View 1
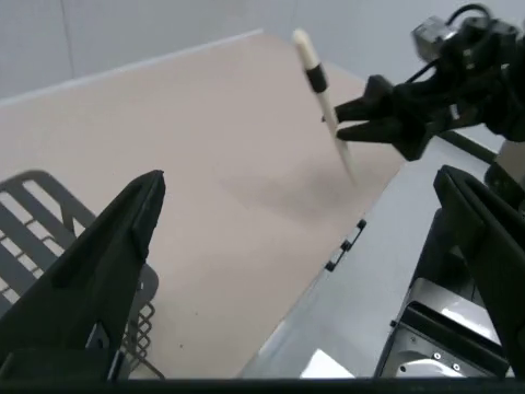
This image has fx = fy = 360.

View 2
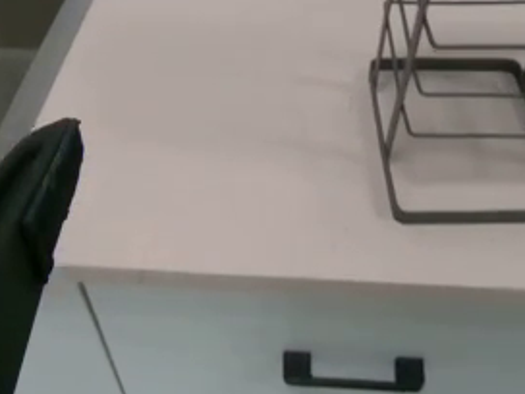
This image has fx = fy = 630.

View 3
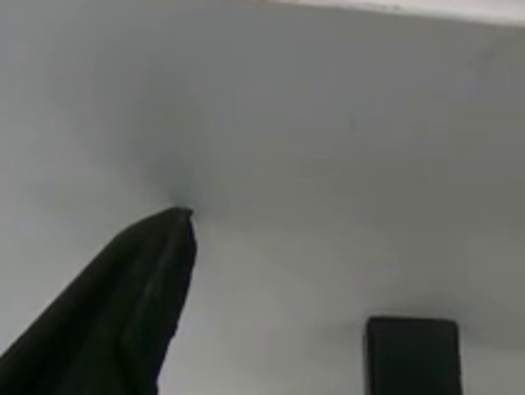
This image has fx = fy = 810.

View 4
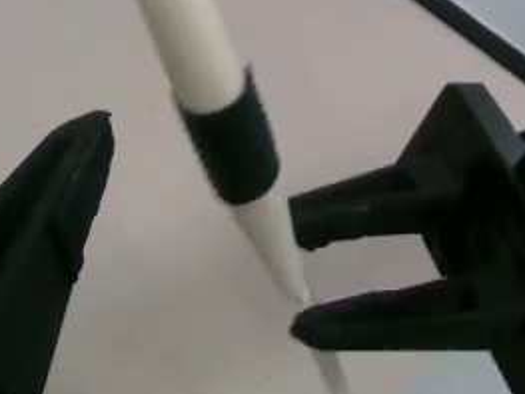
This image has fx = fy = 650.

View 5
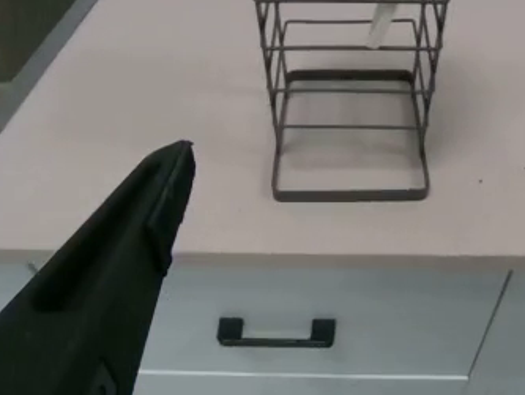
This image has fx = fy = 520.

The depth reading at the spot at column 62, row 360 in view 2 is 19 inches.
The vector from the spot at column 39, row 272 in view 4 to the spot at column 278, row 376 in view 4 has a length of 14 inches.
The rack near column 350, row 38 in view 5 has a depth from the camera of 21 inches.
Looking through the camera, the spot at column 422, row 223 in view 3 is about 5 inches away.
